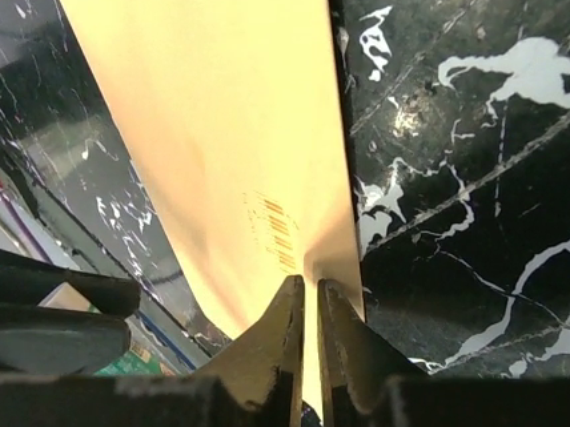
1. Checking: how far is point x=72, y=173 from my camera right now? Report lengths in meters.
Estimated at 0.299m.
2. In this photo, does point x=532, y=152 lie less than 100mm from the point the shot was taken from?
yes
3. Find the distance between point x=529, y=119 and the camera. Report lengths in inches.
Estimated at 2.8in.
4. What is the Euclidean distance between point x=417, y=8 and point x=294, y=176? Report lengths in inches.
They're about 2.2in apart.
